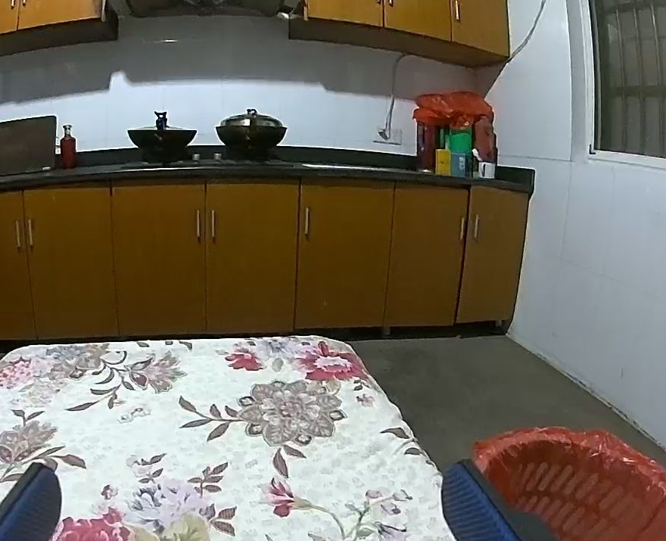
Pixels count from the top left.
1. From the camera, how far is the point at 138,487? Reply in plain English.
The point at 138,487 sits 361 mm from the camera.
2. The matt floral cloth at pixel 226,489 is how far from the camera? Reply in plain English.
By my estimate, the matt floral cloth at pixel 226,489 is 379 mm from the camera.
3. Does the flowered table at pixel 181,452 fall at a range of less than 320 mm from the camera? Answer yes or no.
no
